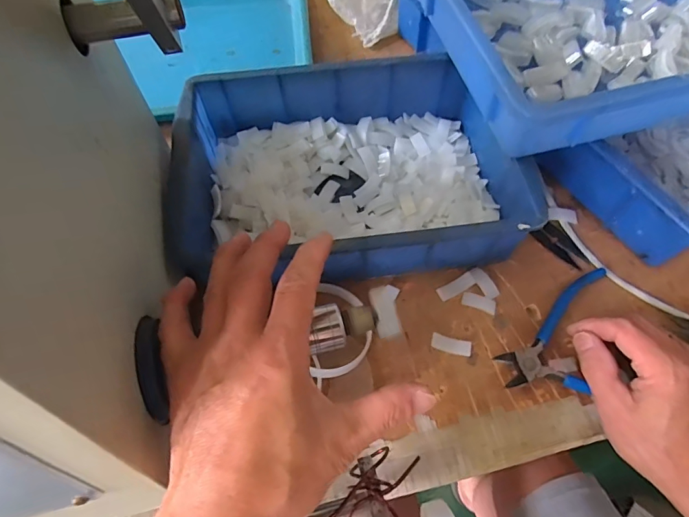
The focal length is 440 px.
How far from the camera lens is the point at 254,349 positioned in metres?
0.210

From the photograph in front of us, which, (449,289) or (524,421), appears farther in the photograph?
(449,289)

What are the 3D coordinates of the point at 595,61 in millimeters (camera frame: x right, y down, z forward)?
(225, -176, 396)

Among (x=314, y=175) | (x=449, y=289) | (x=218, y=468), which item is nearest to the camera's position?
(x=218, y=468)

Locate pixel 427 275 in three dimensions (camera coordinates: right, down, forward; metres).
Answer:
(0.077, 0.015, 0.407)

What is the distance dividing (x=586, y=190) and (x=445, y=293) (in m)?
0.174

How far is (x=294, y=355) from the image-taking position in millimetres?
212

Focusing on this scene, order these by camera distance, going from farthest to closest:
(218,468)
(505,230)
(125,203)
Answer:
(505,230)
(125,203)
(218,468)

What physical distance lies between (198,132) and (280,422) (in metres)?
0.301

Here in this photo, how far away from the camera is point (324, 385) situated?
1.164 feet

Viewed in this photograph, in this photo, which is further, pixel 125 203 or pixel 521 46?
pixel 521 46

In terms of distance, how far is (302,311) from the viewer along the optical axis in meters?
0.222

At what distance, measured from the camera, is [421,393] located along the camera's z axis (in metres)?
0.235

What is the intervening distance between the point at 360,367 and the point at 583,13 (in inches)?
15.55

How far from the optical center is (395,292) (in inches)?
15.64

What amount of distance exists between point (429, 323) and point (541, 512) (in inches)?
9.44

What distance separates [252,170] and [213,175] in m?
0.042

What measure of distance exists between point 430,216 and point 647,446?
0.238 meters

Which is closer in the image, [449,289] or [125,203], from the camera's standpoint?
[125,203]

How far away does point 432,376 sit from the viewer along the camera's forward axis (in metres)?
0.366

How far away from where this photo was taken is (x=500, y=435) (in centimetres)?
34.4

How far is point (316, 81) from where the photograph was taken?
1.411 feet

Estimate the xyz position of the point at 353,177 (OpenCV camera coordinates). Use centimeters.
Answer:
(0.9, -8.4, 45.5)
